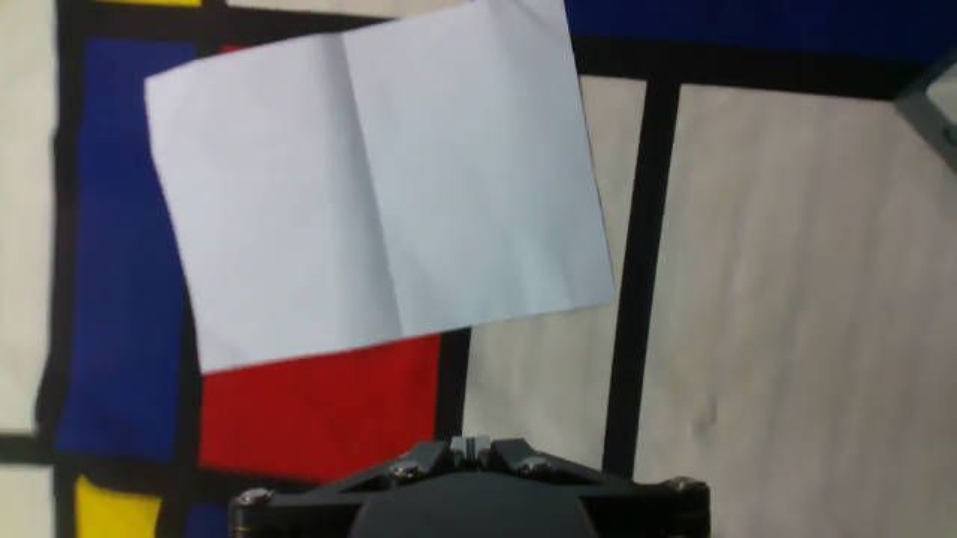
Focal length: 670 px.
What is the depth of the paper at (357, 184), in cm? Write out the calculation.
Physical size ≈ 26.9 cm
Endpoints: (172, 218), (587, 144)
Size in the image = √((587 - 172)² + (218 - 144)²) = 422 px
Depth = focal length · physical size / size in the image = 670 · 26.9 / 422 = 42.7 cm
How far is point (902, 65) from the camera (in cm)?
37.9
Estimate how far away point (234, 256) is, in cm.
43.6
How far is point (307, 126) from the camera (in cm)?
42.3
